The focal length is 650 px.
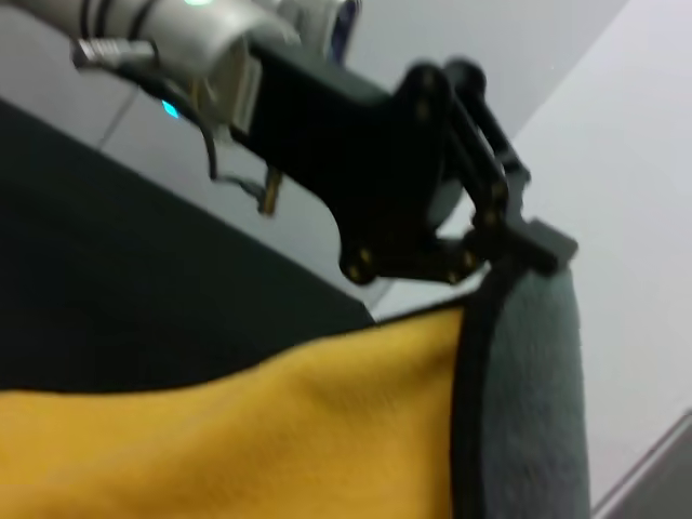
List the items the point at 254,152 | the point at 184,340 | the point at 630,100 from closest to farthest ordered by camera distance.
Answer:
the point at 254,152, the point at 184,340, the point at 630,100

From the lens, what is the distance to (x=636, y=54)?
0.707m

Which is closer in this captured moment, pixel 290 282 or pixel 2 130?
pixel 2 130

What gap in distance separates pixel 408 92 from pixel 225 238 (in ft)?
1.712

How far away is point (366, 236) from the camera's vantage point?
8.83 inches

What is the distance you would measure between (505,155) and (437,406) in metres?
0.079

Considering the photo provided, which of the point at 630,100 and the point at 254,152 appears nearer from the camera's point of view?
the point at 254,152

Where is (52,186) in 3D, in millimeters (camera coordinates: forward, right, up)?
(527, -240, 60)

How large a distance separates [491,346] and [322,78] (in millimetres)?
106

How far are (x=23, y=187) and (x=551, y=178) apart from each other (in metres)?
0.514

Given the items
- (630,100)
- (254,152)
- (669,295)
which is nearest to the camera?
(254,152)

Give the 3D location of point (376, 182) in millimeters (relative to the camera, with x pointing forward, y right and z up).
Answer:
(214, 8, 26)

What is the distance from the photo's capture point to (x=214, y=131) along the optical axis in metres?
0.248

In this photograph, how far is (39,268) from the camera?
1.402 feet

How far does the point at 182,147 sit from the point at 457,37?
1.022ft

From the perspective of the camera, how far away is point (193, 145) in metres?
0.661

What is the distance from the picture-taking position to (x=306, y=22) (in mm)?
319

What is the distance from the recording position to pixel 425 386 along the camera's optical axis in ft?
0.591

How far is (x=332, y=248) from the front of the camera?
780 mm

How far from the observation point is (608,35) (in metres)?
0.750

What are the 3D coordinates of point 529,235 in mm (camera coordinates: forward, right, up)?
(190, 51, 8)

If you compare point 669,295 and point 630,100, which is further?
point 630,100

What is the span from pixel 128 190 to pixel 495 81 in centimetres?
41.6
